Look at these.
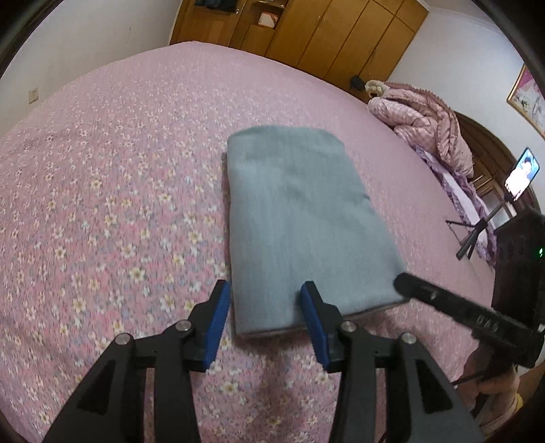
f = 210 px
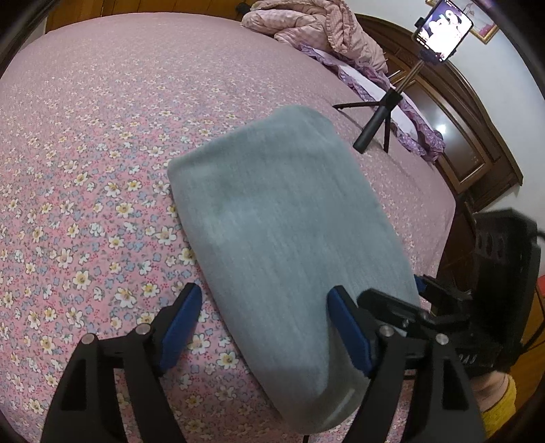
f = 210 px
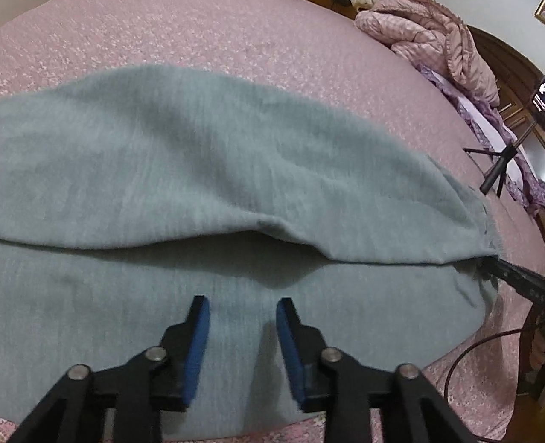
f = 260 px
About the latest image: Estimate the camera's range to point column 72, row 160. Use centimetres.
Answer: 13.1
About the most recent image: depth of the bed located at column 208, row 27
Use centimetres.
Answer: 36.0
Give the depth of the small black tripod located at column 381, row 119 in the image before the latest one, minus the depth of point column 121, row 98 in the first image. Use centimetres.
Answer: 5.5
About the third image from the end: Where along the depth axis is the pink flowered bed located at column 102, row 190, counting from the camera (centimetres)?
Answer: 14.9
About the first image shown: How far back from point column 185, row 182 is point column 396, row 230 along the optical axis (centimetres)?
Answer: 9.1
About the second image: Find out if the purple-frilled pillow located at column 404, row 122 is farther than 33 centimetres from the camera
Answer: yes
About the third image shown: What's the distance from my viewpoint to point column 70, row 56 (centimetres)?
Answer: 21.9
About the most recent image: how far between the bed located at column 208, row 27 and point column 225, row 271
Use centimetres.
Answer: 43.8
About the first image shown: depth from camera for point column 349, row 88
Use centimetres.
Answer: 208.7
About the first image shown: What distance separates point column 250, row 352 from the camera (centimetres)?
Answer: 13.3
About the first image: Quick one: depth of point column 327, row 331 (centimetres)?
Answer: 7.8
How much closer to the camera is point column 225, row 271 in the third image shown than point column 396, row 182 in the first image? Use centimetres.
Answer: 26.6
